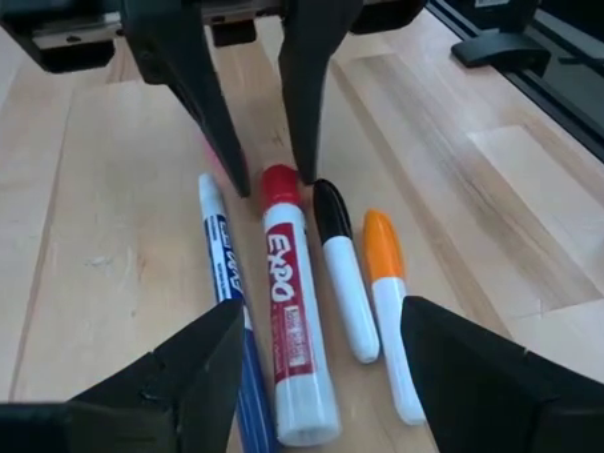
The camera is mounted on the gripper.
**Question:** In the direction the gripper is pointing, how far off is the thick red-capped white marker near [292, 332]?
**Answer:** approx. 2.5 cm

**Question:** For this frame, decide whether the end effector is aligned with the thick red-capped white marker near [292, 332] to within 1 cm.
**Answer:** no

